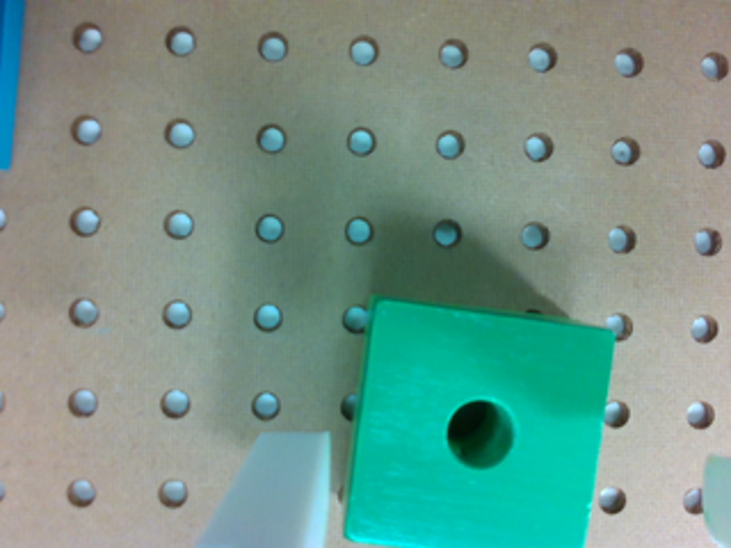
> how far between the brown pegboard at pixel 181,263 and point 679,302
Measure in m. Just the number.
0.143
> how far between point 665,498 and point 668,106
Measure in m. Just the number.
0.199
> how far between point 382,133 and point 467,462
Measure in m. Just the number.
0.149
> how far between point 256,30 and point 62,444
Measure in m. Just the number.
0.127
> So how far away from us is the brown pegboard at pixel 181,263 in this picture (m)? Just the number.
0.197
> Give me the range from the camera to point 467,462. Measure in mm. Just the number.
61
